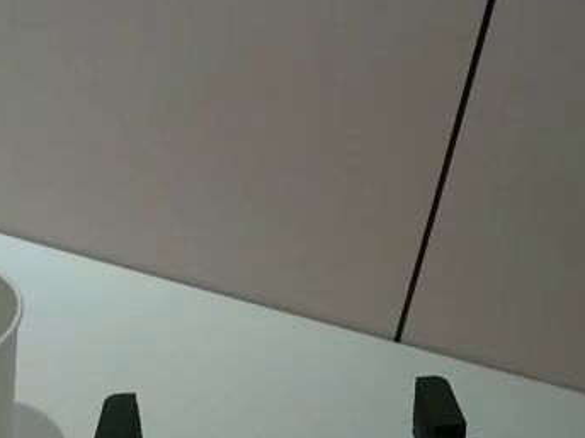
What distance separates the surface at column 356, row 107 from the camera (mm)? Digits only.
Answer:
426
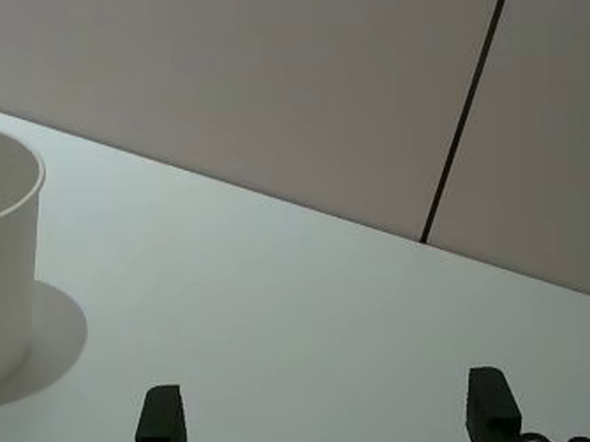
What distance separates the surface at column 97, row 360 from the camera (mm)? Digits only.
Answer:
385
